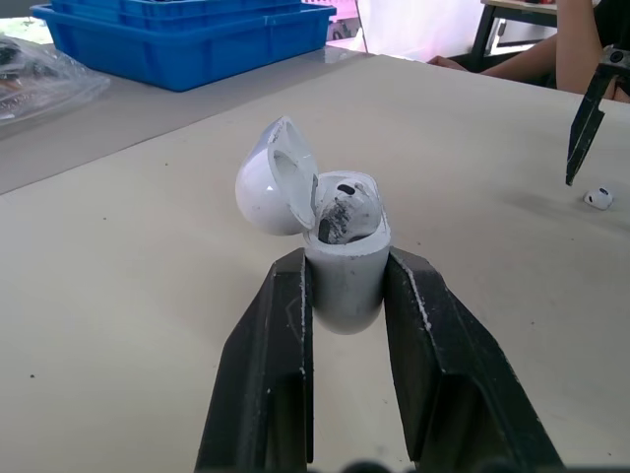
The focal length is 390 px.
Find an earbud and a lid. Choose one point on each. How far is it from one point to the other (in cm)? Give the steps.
Earbud: pixel (350, 209), depth ~ 8.5 cm
Lid: pixel (291, 162), depth ~ 9.1 cm
Gap in the image plane ~ 1.8 cm
Depth gap = 9.1 - 8.5 = 0.6 cm
Straight-line distance = sqrt(gap in the image plane**2 + depth gap**2) = sqrt(1.8**2 + 0.6**2) = 1.9 cm
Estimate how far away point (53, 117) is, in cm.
33.1
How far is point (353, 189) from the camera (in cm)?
8.7
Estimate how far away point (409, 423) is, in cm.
7.1
